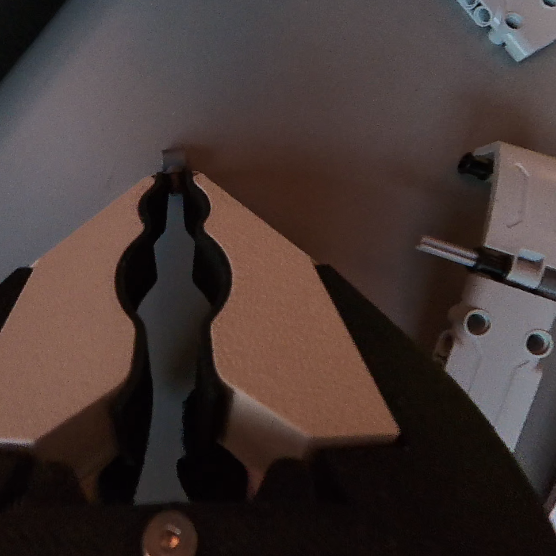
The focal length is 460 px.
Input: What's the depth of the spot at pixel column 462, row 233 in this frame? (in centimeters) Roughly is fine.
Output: 17
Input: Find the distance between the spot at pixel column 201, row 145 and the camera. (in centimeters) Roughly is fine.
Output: 15
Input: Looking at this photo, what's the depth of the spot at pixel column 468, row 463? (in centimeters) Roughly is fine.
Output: 7
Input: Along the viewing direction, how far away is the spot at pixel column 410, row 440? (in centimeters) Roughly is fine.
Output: 7
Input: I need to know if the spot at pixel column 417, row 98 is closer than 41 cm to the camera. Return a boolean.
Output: true
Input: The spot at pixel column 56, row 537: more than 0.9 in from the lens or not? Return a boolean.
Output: true
